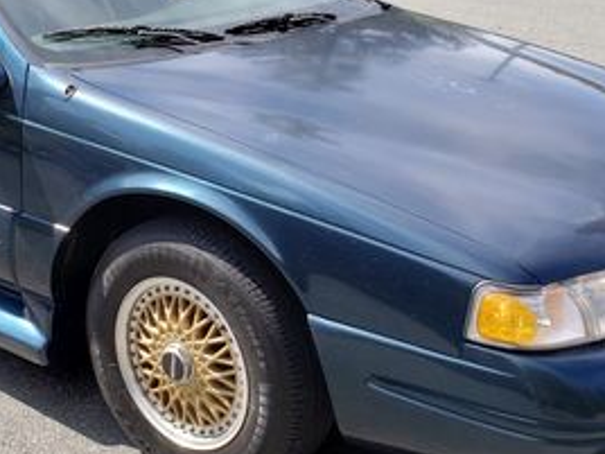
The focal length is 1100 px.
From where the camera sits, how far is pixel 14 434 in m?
3.13

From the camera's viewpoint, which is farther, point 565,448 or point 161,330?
point 161,330

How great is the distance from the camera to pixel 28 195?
2.97m

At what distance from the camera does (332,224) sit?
248 cm

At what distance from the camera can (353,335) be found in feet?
8.20

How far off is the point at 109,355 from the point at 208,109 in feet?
2.42

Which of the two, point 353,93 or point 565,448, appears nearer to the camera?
point 565,448

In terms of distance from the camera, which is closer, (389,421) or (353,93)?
(389,421)

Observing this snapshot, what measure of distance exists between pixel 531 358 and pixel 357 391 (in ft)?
1.34

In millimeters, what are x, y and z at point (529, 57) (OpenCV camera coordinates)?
(746, -563, 3708)

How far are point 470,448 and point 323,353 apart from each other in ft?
1.24

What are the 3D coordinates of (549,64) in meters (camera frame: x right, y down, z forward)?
(0.80, -0.53, 3.67)

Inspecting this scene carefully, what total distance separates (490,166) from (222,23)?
1.14 m

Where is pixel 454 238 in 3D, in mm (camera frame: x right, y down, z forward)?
(324, 23, 2412)

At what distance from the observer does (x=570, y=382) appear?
234 cm

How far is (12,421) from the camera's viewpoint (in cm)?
320

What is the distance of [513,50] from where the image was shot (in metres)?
3.76

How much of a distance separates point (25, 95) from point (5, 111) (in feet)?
0.29

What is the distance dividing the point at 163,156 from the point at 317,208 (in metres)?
0.45

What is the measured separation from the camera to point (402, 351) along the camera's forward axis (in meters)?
2.45

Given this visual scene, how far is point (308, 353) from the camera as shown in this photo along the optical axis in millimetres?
2626
